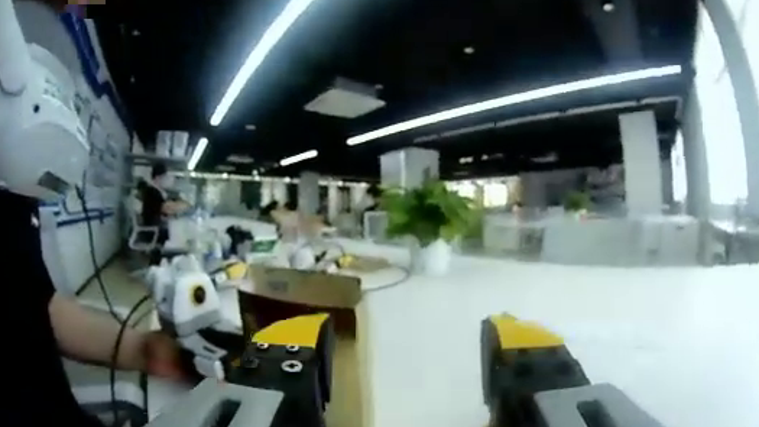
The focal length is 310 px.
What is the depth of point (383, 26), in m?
2.920
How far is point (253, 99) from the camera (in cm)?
441.1
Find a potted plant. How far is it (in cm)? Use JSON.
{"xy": [428, 213], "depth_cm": 98.9}
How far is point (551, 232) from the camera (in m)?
1.162
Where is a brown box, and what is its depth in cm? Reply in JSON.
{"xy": [273, 293], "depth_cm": 25.0}
